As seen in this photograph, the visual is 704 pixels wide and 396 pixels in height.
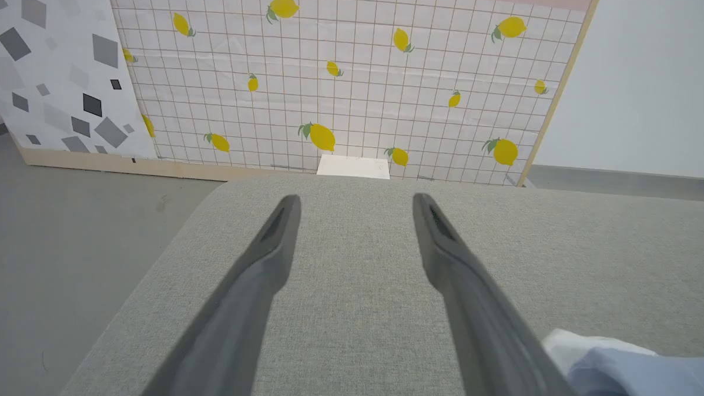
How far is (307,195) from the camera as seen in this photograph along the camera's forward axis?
370 mm

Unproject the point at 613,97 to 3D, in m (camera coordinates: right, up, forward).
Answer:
(0.853, 0.328, 0.918)

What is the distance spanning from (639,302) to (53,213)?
122.5cm

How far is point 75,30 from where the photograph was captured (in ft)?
2.222

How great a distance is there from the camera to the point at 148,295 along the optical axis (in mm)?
259

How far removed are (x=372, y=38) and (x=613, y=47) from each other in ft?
2.466

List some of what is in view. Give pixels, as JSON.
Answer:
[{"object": "collar", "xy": [563, 339]}]

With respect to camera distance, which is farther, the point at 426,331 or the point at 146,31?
the point at 146,31

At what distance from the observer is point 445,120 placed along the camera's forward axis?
2.672 feet

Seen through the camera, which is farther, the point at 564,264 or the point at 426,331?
the point at 564,264

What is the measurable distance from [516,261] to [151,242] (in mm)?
807

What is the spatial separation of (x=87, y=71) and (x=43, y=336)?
26.59 inches

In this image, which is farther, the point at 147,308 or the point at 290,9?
the point at 290,9

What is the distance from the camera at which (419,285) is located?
26.2 cm

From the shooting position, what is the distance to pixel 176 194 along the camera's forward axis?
89.4 centimetres

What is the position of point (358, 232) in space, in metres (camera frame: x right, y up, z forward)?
(0.007, -0.036, 0.314)

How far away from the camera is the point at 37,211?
0.775 metres

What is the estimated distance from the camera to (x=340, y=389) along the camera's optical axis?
7.71 inches
